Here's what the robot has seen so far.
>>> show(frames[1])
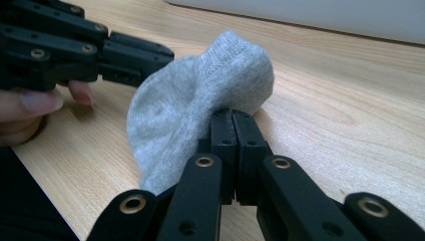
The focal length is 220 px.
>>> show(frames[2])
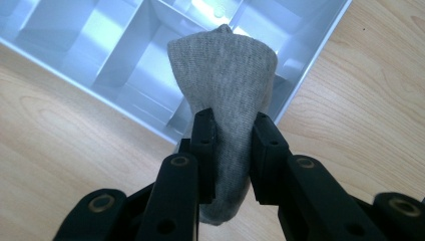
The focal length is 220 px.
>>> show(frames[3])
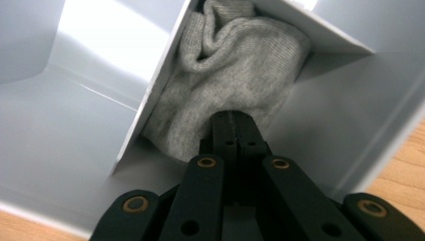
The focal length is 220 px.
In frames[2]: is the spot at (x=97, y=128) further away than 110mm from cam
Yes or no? yes
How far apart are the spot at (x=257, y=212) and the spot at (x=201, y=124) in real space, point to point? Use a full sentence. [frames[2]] The distance separating the spot at (x=257, y=212) and the spot at (x=201, y=124) is roughly 174mm.
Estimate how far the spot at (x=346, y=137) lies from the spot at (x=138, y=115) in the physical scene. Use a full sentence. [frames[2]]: The actual distance between the spot at (x=138, y=115) and the spot at (x=346, y=137) is close to 205mm.
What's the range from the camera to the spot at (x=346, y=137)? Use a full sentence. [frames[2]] The picture puts the spot at (x=346, y=137) at a depth of 225mm.
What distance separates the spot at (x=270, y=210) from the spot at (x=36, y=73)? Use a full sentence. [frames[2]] The segment joining the spot at (x=270, y=210) and the spot at (x=36, y=73) has a length of 267mm.
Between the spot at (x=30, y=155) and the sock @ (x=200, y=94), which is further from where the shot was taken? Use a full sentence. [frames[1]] As for the sock @ (x=200, y=94) and the spot at (x=30, y=155), the farther away is the spot at (x=30, y=155).
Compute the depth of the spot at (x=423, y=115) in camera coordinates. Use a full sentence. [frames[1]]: The spot at (x=423, y=115) lies at roughly 112mm from the camera.
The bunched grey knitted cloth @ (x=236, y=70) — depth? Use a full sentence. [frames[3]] The estimated depth of the bunched grey knitted cloth @ (x=236, y=70) from the camera is 88mm.
